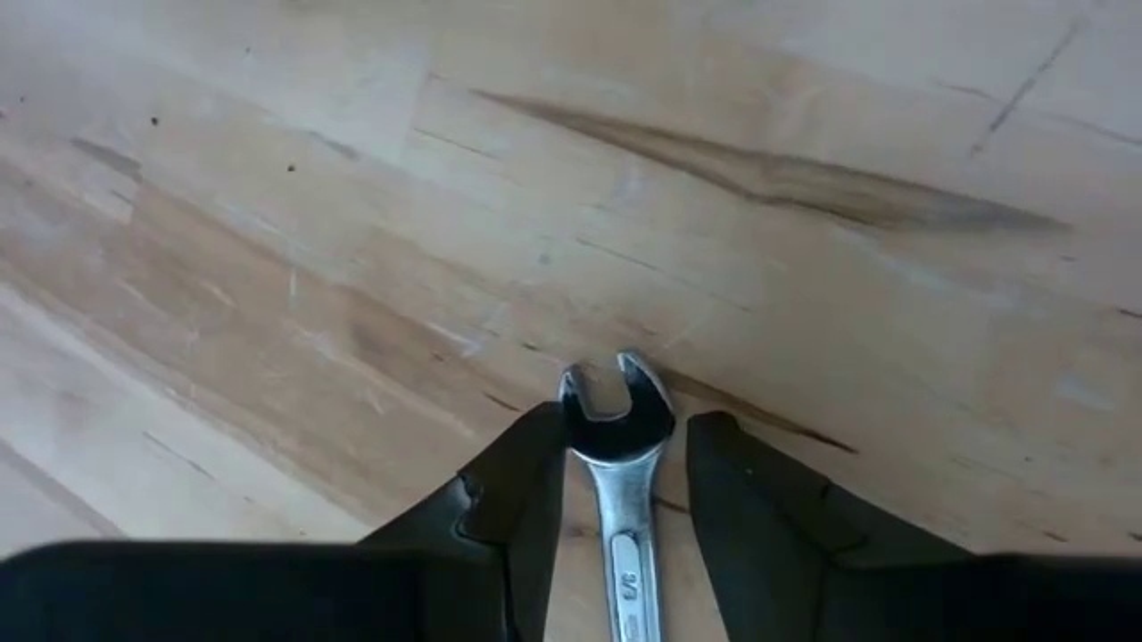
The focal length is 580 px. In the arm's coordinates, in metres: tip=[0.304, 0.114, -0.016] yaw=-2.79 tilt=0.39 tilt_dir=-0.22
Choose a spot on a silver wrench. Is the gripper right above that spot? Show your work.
Silver wrench: pixel (621, 468)
Where the gripper would land: (629, 420)
Error right in the image ≈ 0.001 m
Error up in the image ≈ -0.006 m
Image right, in the arm's axes = (cos(yaw), sin(yaw)) = (cos(-2.79), sin(-2.79)) = (-0.939, -0.344)
Image up, in the arm's axes = (-sin(yaw), cos(yaw)) = (0.344, -0.939)
Move = error right * image right + error up * image up = 0.001 * (-0.939, -0.344) + (-0.006) * (0.344, -0.939) = (-0.003, 0.005) m
New position = tip + move = (0.304, 0.114) + (-0.003, 0.005) = (0.301, 0.119) m
Length of the move = sqrt((-0.003)^2 + 0.005^2) = 0.006 m
Lined up (within 0.02 m)? 0.006 < 0.02, so yes
